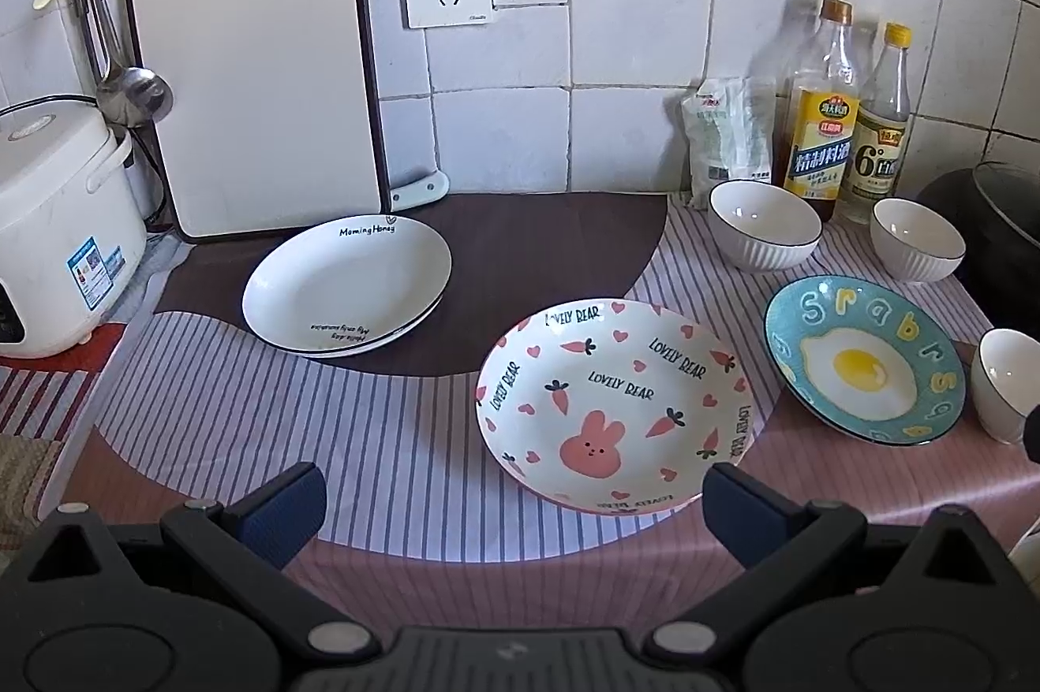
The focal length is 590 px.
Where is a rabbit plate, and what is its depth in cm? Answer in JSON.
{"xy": [616, 403], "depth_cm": 43.4}
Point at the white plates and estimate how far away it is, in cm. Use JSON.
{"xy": [346, 286], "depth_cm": 55.8}
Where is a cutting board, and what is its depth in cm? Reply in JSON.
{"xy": [256, 65], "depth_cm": 53.1}
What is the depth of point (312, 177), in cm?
60.7
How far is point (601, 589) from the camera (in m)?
0.366
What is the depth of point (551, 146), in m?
0.648
